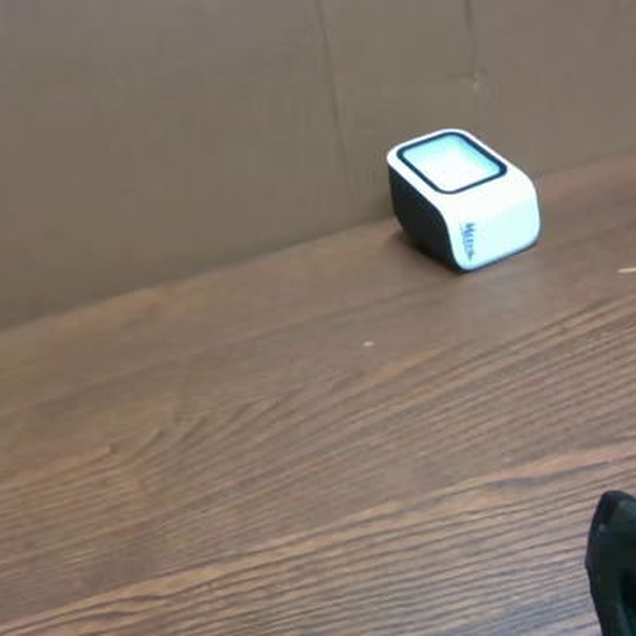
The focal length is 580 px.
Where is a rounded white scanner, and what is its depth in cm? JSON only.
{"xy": [465, 200], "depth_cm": 47.4}
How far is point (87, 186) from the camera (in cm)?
58.7
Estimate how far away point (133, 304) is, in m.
0.596
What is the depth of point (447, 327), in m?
0.430
